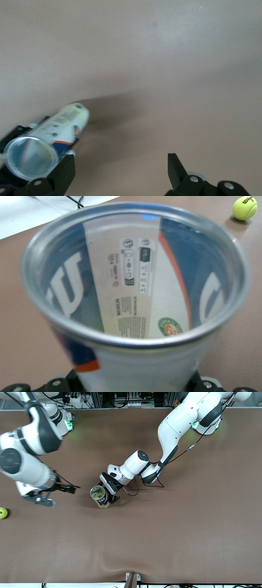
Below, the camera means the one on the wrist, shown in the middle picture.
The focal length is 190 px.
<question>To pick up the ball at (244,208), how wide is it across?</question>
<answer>7.0 cm</answer>
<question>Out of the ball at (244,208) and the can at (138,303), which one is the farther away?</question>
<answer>the ball</answer>
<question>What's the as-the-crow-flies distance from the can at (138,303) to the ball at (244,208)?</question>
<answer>56.9 cm</answer>
